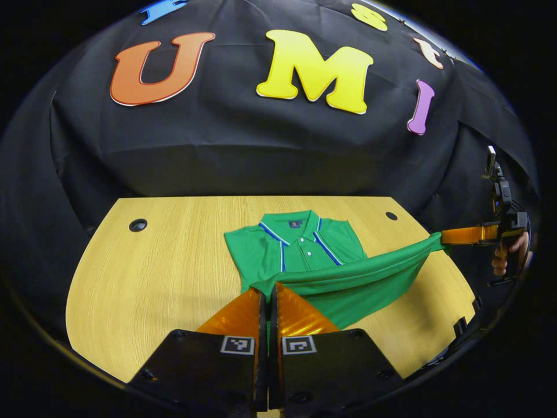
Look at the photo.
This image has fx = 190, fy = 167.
Distance of the green shirt located at [302, 247] relative to the wooden table located at [145, 273] (inches)? A rough figure will do. Use a full sentence.
The estimated distance from the green shirt located at [302, 247] to the wooden table located at [145, 273] is 14 in.
Estimate depth: point [310, 176]. (in inches) A rough figure will do. Use a full sentence.
Measured from the camera, point [310, 176] is 23 in away.
Say whether point [349, 212] is located less than 12 in from the camera that shot this. Answer yes or no.
no
The wooden table located at [145, 273] is how far from the camera (inches)? A rough figure will do. Use a full sentence.
The wooden table located at [145, 273] lies at roughly 11 in from the camera.
please estimate depth for the green shirt located at [302, 247]
(in inches) A rough figure will do. Use a full sentence.
The green shirt located at [302, 247] is at a depth of 16 in.
